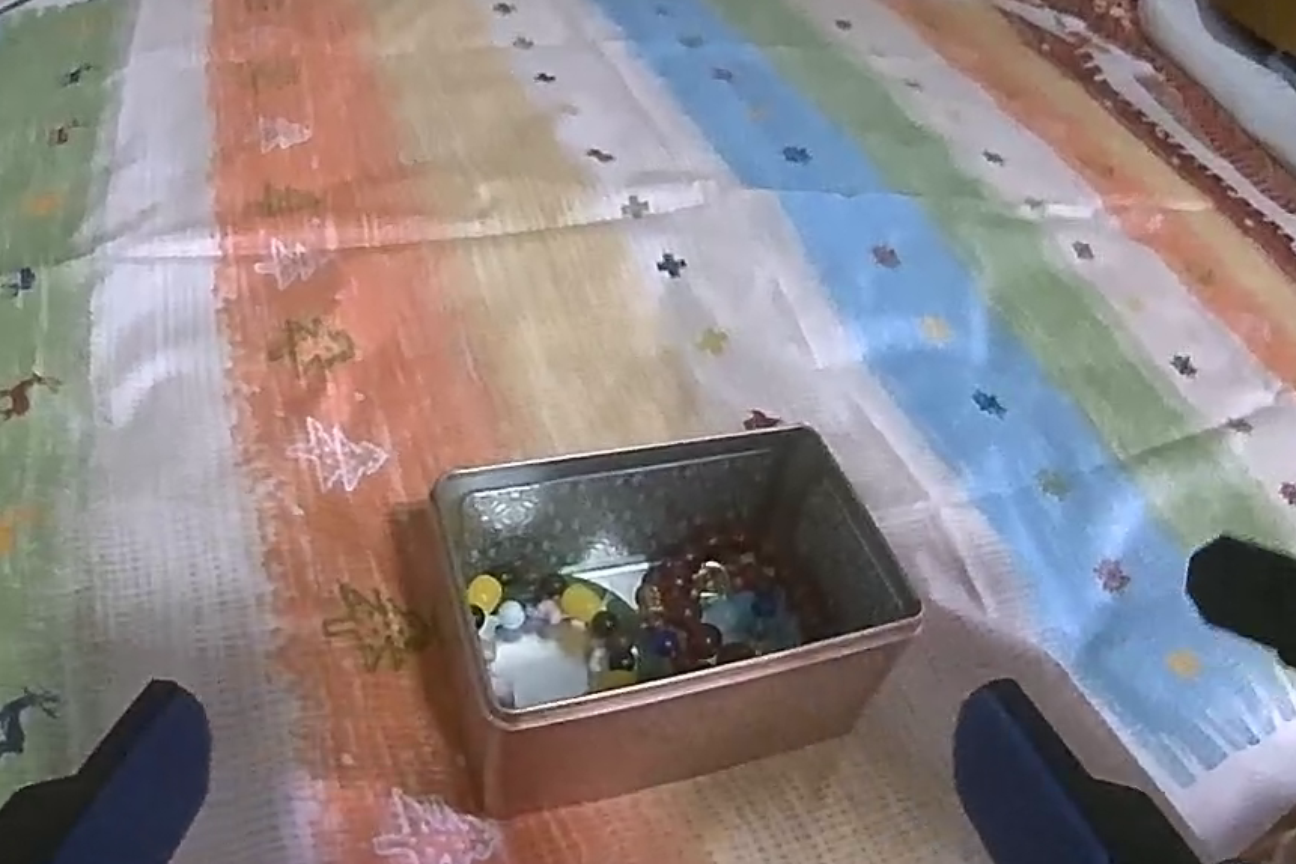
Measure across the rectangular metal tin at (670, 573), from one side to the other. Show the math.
Physical size ≈ 11.4 cm
Opposite edges: (646, 446), (710, 773)
Apparent size = sqrt((710 - 646)^2 + (773 - 446)^2) = 333 px
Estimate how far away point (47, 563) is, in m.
0.313
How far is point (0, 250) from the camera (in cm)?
42.9
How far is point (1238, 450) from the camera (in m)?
0.465
